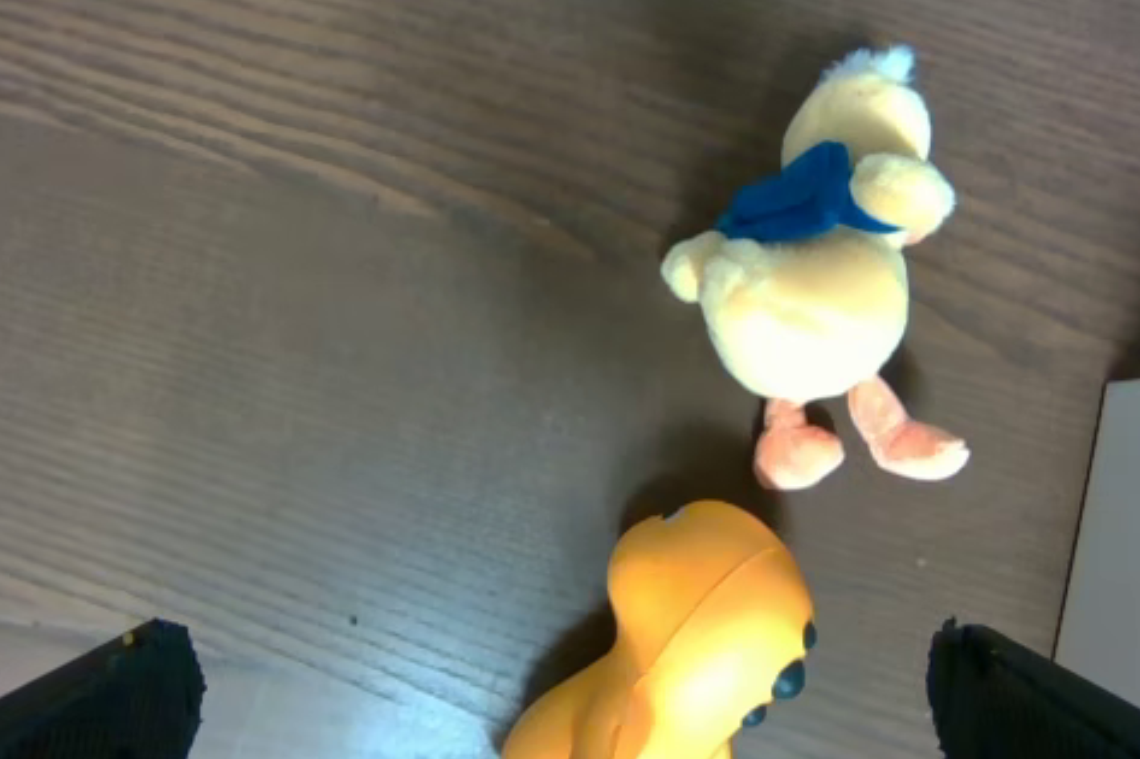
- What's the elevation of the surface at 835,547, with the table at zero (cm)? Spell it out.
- zero centimetres
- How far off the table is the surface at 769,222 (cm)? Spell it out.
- five centimetres
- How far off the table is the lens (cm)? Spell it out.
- thirty centimetres
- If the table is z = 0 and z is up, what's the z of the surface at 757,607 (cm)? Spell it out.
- six centimetres
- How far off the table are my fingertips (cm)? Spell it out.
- twenty centimetres
